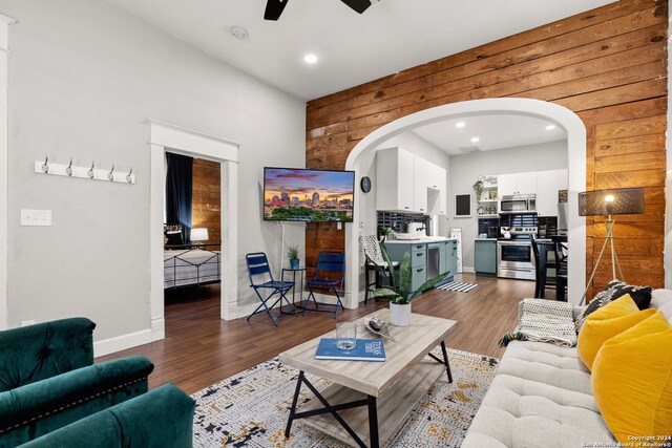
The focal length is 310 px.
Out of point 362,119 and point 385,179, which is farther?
point 385,179

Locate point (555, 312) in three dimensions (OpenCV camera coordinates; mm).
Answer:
(1673, 671, 2365)

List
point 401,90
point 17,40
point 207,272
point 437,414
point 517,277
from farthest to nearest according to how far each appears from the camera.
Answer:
point 517,277
point 207,272
point 401,90
point 17,40
point 437,414

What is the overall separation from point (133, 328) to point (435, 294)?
4.54 metres

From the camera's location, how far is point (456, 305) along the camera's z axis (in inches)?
187

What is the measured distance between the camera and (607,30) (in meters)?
2.86

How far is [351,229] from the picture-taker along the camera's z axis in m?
4.62

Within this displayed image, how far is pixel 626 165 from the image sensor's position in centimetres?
273

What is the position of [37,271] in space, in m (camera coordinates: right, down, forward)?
(-2.41, 0.38, 2.51)

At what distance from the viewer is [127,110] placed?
304 centimetres

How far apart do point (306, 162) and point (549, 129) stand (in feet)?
16.5

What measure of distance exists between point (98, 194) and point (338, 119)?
3.21 m

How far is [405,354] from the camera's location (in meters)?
1.78

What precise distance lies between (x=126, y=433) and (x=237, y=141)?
3814 millimetres

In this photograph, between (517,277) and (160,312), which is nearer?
(160,312)

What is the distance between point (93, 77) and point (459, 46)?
376cm

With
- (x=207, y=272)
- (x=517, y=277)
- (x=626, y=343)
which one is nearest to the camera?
(x=626, y=343)

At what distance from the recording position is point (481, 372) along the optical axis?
8.34 feet

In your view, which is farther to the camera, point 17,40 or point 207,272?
point 207,272

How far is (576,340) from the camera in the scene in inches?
76.7

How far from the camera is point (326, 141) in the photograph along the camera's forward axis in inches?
193

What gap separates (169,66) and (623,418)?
434 cm

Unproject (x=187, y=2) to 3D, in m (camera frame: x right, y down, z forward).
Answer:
(-1.40, -2.08, 2.92)
